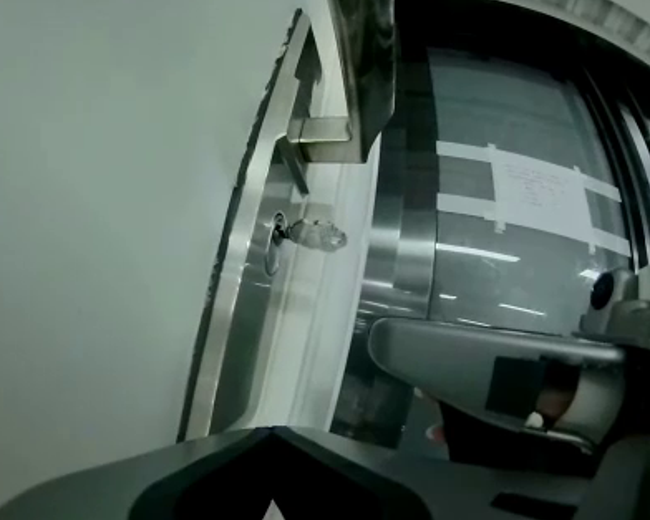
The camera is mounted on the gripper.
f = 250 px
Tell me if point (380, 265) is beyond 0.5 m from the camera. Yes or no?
Yes.
